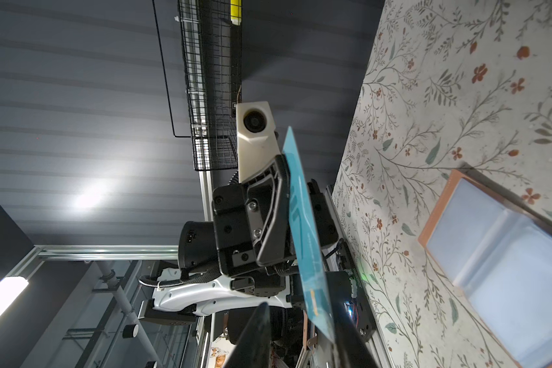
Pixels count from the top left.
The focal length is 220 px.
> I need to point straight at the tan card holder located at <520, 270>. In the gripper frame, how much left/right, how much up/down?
7.0 inches right / 1.8 inches down
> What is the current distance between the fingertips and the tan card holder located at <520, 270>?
~7.8 inches
